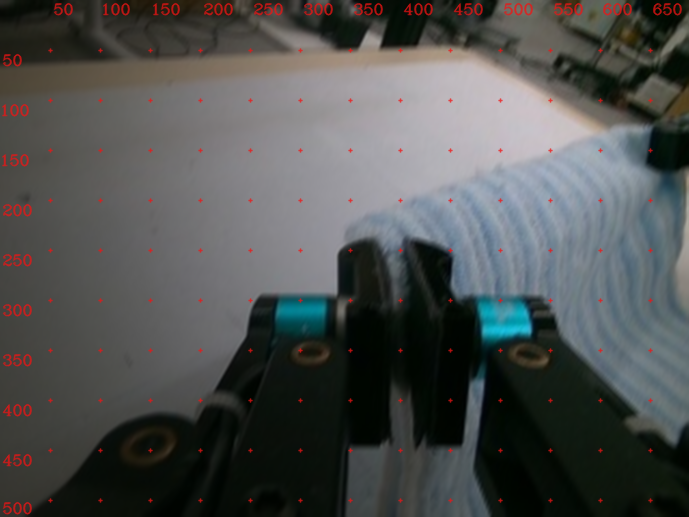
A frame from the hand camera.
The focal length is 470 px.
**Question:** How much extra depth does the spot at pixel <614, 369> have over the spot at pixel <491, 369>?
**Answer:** roughly 13.5 cm

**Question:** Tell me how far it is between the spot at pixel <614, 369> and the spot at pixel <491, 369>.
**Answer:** roughly 17.0 cm

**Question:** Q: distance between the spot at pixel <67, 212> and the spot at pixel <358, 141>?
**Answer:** roughly 19.5 cm

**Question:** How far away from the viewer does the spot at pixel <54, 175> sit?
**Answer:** roughly 22.8 cm

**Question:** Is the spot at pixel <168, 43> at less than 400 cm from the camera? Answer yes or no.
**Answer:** yes

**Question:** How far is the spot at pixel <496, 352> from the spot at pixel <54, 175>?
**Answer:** roughly 23.5 cm

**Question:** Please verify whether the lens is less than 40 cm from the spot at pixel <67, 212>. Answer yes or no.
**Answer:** yes

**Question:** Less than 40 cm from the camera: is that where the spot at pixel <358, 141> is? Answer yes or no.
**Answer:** yes

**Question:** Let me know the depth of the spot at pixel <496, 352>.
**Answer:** roughly 6.9 cm

